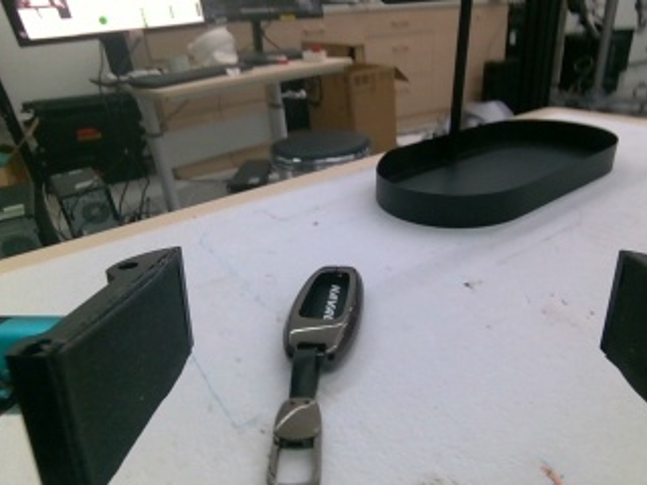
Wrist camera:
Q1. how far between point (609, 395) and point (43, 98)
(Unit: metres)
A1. Around 3.131 m.

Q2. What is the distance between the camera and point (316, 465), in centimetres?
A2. Somewhere near 18.2 cm.

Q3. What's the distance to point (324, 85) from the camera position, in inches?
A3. I'd say 93.5 in.

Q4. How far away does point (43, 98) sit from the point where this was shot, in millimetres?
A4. Looks like 2631 mm.

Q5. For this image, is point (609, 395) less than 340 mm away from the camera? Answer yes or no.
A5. yes

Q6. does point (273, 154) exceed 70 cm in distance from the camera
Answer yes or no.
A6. yes

